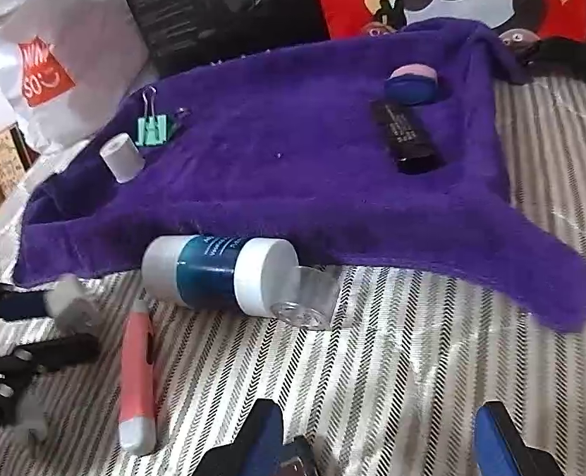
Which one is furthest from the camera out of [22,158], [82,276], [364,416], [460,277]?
[22,158]

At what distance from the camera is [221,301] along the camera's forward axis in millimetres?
194

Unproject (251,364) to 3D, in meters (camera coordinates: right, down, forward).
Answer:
(-0.020, 0.056, 0.189)

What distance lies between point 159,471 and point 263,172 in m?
0.189

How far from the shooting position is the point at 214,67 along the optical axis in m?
0.388

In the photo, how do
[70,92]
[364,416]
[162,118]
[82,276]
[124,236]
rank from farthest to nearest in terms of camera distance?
[70,92] > [162,118] > [82,276] > [124,236] > [364,416]

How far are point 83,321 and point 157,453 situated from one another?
105 millimetres

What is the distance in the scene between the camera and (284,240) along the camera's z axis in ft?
0.647

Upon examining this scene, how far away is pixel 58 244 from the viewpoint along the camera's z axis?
11.09 inches

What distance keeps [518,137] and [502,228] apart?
0.120 m

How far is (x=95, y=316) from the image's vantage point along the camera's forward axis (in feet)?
0.801

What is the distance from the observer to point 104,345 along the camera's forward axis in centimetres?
23.2

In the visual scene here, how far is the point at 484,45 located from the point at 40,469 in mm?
388

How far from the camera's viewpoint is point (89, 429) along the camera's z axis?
0.194 m

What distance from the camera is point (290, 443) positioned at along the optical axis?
0.485ft

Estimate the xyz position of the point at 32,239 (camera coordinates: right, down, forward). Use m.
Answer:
(-0.206, -0.006, 0.296)

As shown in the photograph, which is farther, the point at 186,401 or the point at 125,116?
the point at 125,116

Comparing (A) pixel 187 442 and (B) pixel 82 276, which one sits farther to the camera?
(B) pixel 82 276

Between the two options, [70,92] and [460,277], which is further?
[70,92]

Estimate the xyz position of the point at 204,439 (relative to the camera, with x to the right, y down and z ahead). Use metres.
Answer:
(-0.041, 0.084, 0.170)

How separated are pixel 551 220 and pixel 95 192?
13.45 inches

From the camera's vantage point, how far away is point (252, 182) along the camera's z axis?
0.279 m

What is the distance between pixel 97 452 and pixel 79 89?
0.396m
